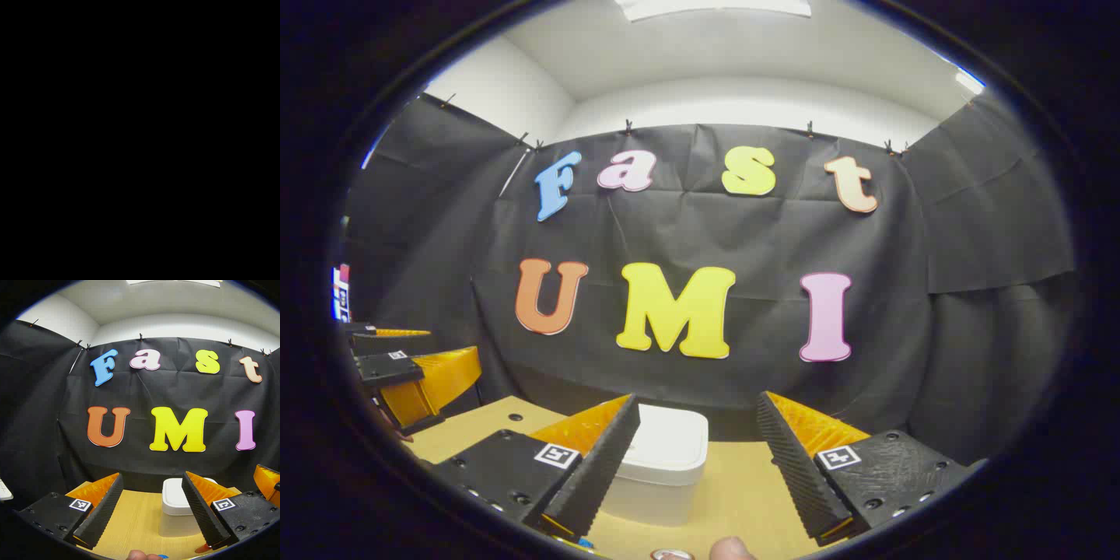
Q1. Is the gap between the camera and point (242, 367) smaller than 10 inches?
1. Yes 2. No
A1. 2

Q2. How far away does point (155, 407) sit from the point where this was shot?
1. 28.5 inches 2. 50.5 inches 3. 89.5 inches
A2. 1

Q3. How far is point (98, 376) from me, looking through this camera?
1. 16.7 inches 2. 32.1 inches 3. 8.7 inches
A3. 2

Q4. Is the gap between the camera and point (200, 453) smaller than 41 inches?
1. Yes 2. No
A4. 1

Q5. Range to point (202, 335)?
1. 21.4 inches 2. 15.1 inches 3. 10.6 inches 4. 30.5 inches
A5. 4

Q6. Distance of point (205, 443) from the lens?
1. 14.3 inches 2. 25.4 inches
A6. 2

